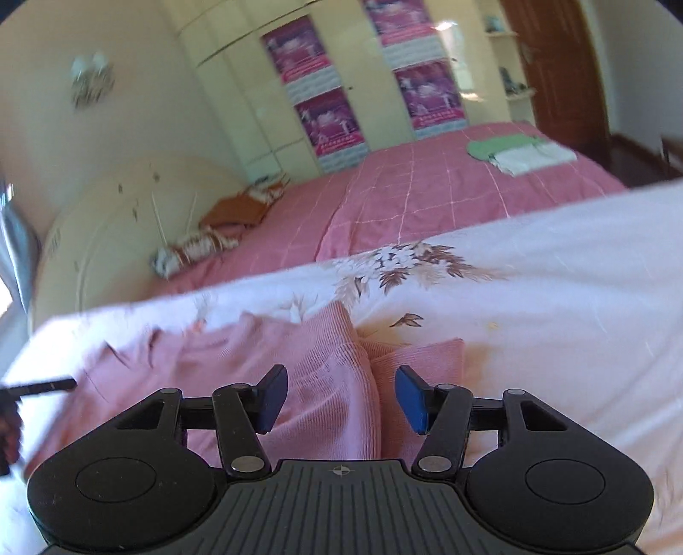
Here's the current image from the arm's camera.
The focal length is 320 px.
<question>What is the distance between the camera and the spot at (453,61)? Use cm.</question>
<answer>157 cm.</answer>
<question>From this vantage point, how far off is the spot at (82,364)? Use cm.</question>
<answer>44 cm.</answer>
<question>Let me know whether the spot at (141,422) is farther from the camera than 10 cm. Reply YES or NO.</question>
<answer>NO.</answer>
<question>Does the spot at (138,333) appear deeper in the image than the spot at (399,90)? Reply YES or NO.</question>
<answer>NO.</answer>
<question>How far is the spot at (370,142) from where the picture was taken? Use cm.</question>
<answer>205 cm.</answer>
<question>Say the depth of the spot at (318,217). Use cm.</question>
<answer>129 cm.</answer>
